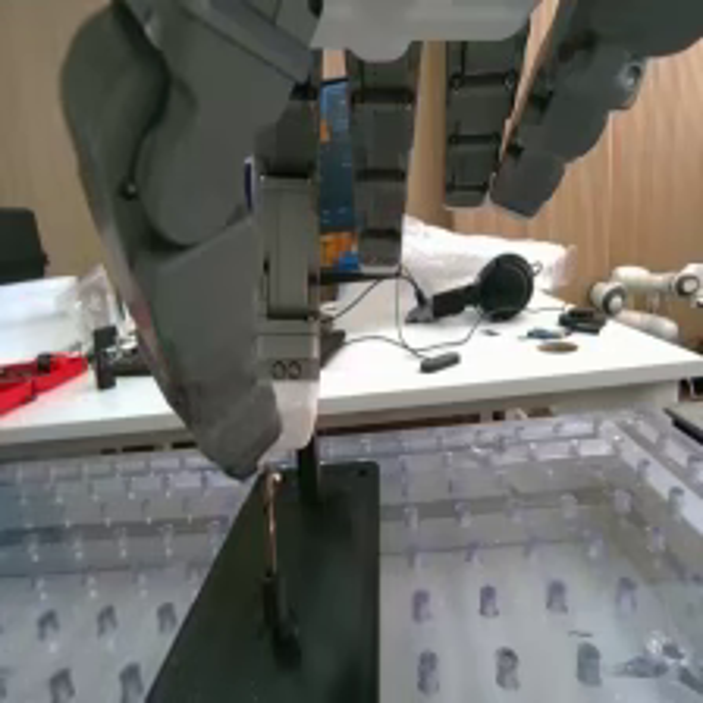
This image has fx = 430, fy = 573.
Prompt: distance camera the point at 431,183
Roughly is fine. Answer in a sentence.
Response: The point at 431,183 has a depth from the camera of 247 centimeters.

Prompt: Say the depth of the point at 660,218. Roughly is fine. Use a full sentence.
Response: The distance between the camera and the point at 660,218 comes out to 235 centimeters.

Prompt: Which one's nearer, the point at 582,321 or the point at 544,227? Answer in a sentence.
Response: Comparing how far the point at 582,321 and the point at 544,227 are from the camera, the nearer is the point at 582,321.

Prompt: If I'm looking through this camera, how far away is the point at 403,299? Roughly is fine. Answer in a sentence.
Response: The z-distance from the camera to the point at 403,299 is 105 centimeters.

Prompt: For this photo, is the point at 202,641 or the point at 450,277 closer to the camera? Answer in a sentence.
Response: Of the point at 202,641 and the point at 450,277, nearest the camera position is the point at 202,641.

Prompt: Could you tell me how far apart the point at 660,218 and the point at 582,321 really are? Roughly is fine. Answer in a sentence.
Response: The straight-line distance between the point at 660,218 and the point at 582,321 is 214 centimeters.

